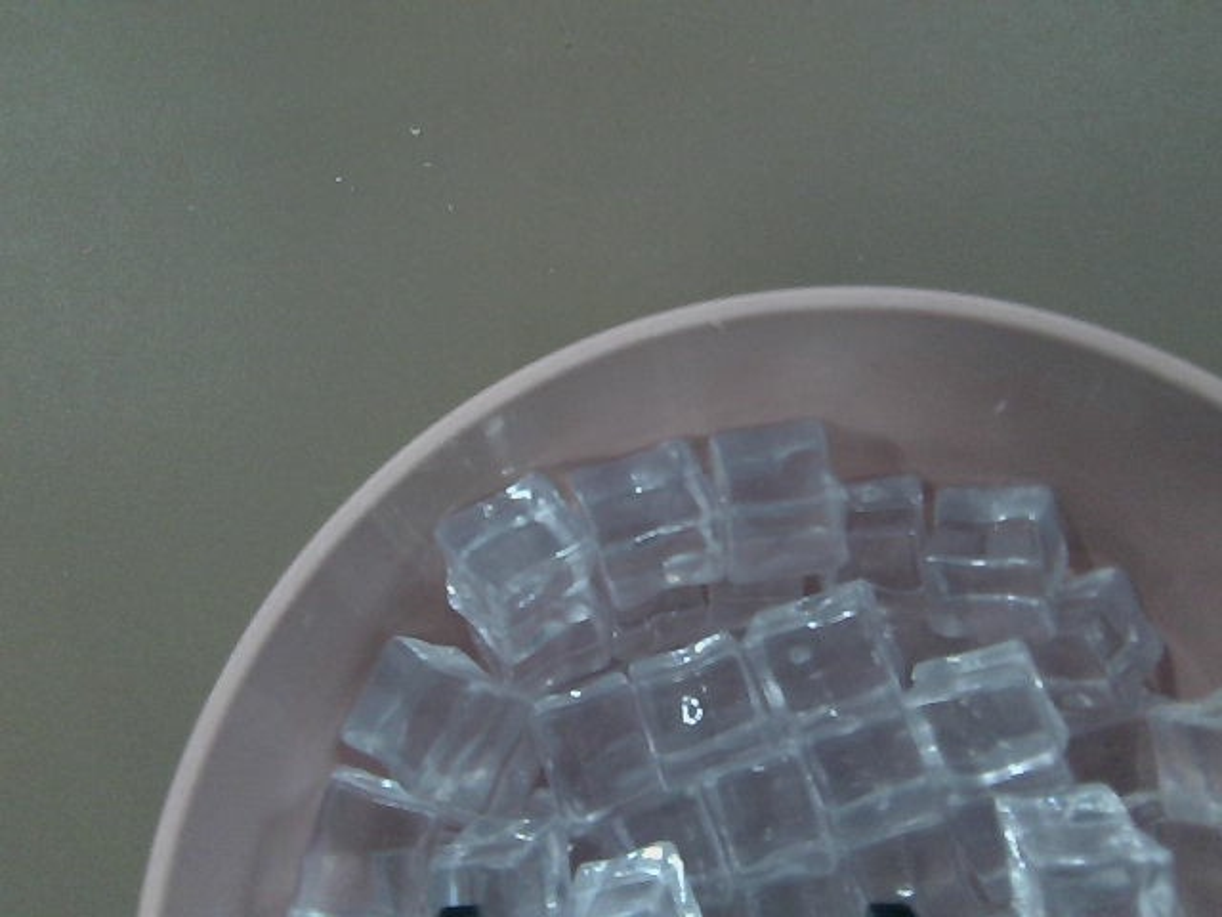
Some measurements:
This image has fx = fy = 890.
| required jaw opening for the ice at (778, 488) (centimetres) | 2.3 |
